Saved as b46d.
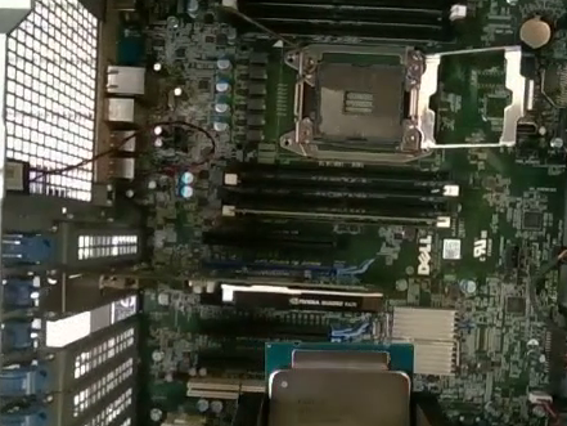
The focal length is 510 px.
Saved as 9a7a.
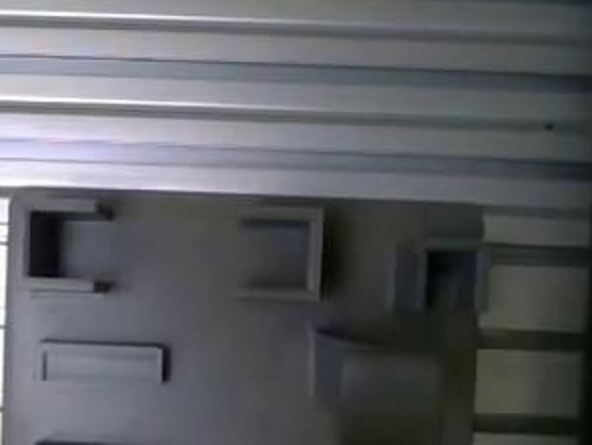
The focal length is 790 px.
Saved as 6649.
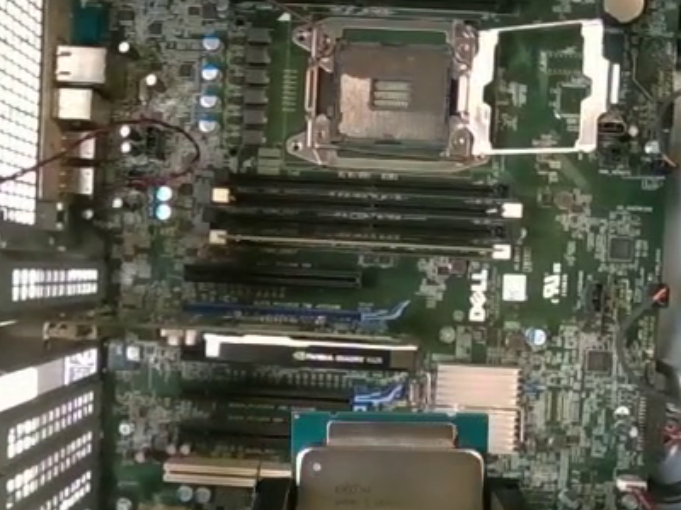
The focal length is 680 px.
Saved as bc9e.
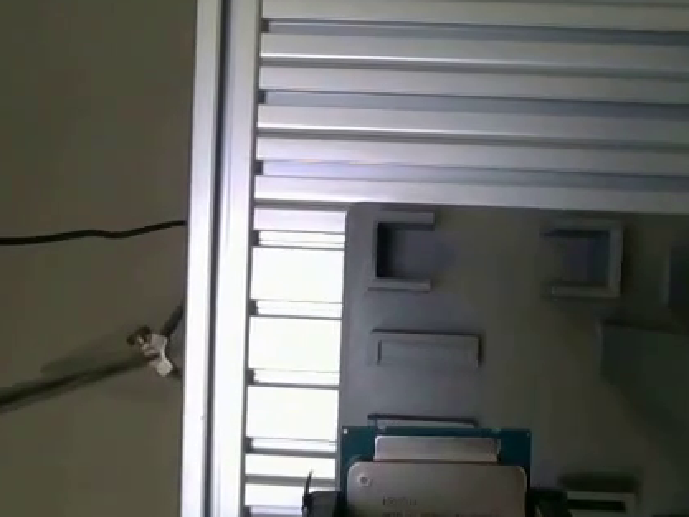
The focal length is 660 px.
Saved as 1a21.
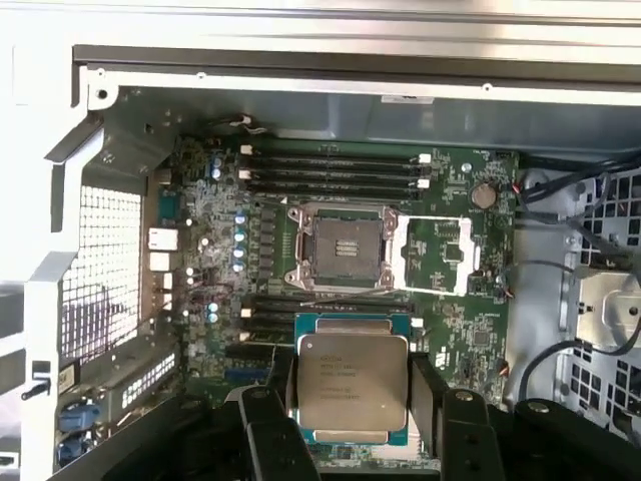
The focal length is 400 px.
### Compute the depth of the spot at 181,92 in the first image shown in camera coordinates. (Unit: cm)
Close to 35.1 cm.

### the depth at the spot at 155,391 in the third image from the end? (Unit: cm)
Roughly 34.8 cm from the viewpoint.

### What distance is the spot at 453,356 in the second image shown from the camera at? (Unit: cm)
I'd estimate 36.9 cm.

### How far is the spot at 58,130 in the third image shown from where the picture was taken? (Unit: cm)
32.8 cm.

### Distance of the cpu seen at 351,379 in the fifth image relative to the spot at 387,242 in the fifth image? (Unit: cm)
About 19.4 cm.

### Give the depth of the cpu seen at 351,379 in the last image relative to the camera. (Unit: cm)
Looks like 15.5 cm.

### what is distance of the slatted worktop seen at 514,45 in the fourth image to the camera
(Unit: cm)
36.8 cm.

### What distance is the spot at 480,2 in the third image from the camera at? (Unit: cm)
I'd say 34.5 cm.

